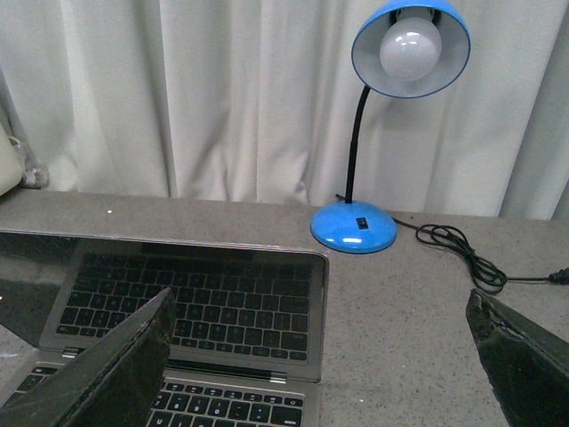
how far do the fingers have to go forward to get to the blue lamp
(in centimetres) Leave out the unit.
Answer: 32.7
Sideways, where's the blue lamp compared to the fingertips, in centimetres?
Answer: right by 10.2
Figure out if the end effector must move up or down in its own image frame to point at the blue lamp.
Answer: up
